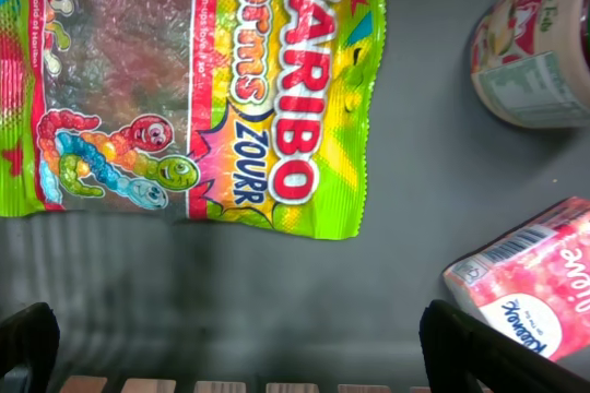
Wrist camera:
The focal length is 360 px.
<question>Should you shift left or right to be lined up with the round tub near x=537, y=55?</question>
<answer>With the gripper as reference, the round tub near x=537, y=55 sits to the right.</answer>
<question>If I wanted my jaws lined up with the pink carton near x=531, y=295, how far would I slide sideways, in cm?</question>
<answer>The TCP must translate sideways to align with the pink carton near x=531, y=295, by 12.9 centimetres right.</answer>
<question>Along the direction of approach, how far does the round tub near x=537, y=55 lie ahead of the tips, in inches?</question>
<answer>The gripper's remaining advance to be level with the round tub near x=537, y=55 is 2.4 inches.</answer>
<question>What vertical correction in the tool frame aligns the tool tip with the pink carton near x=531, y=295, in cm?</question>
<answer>The up/down offset of the pink carton near x=531, y=295 from the tool axis, in the gripper's own frame, is 3.5 centimetres down.</answer>
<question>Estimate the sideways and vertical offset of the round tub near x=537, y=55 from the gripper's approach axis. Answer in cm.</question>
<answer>Aligning the claw with the round tub near x=537, y=55 in gripper coordinates takes 10.3 centimetres right and 6.3 centimetres up.</answer>
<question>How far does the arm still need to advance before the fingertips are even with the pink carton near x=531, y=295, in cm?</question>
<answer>Along where the gripper points, the separation between its tips and the pink carton near x=531, y=295 is 5.0 centimetres.</answer>
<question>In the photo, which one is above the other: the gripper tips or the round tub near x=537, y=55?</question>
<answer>In the photo, the round tub near x=537, y=55 is above the gripper tips.</answer>
